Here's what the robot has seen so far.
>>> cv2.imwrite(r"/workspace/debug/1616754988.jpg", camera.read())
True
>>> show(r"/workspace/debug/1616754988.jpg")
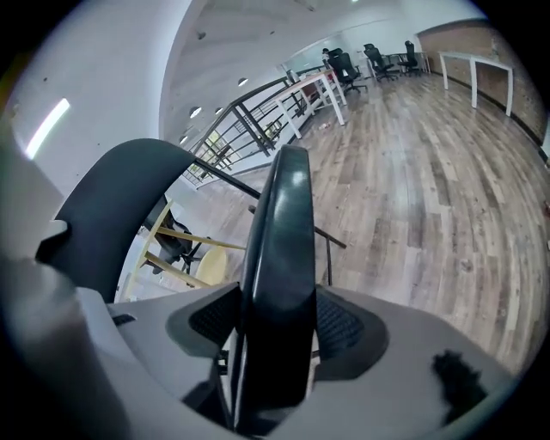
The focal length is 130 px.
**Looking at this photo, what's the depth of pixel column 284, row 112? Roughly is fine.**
Roughly 157 centimetres

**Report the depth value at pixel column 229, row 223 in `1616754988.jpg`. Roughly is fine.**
Roughly 155 centimetres

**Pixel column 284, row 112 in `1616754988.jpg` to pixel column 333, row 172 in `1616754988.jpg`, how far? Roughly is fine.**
Roughly 134 centimetres

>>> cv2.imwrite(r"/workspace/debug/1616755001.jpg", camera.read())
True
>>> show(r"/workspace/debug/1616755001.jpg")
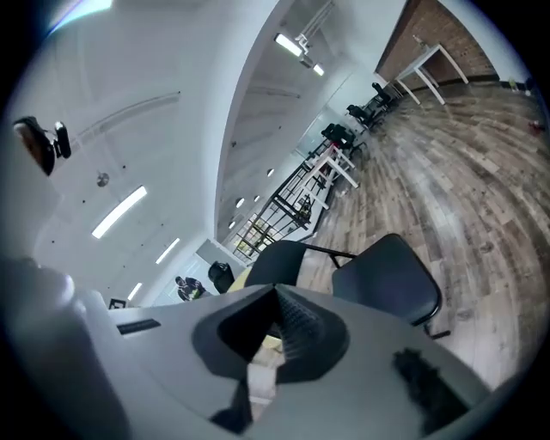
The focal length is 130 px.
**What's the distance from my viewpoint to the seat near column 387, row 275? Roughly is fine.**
Roughly 37 centimetres

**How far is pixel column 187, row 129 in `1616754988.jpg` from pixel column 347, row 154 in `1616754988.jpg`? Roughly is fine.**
Roughly 732 centimetres

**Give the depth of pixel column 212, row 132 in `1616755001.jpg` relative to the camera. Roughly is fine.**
Roughly 171 centimetres

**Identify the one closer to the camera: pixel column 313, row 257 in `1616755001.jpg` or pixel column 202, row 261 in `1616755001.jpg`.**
Pixel column 313, row 257 in `1616755001.jpg`

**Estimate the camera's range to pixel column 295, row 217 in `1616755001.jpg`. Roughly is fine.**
Roughly 237 centimetres

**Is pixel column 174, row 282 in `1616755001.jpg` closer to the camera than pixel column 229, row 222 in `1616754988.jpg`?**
No

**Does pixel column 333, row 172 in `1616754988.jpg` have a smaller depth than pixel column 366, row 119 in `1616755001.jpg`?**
Yes

